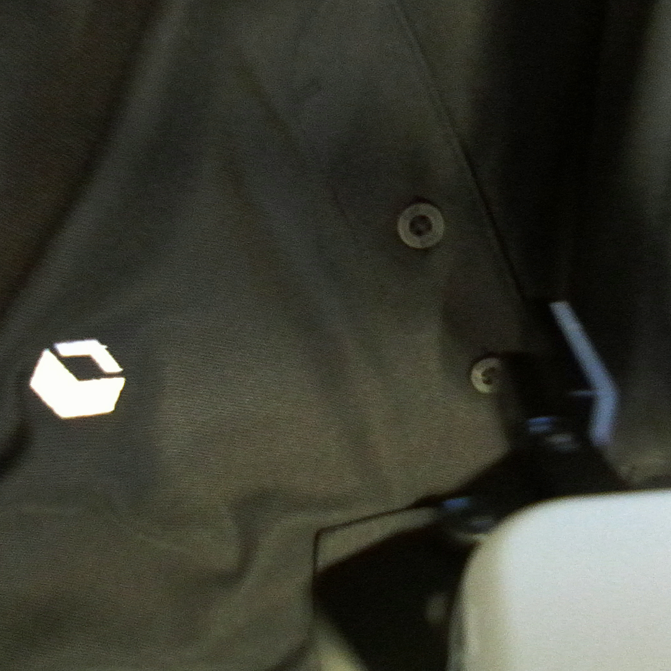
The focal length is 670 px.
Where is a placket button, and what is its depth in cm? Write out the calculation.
Pixel: (422, 226)
Opposite edges: (397, 226), (444, 226)
Size in the image = 444 - 397 = 47 px
Real size ≈ 1.2 cm
Depth = focal length × real size / size in the image = 670 × 1.2 / 47 = 17.1 cm
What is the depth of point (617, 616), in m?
0.065
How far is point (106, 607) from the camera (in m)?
0.207
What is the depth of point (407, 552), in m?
0.099
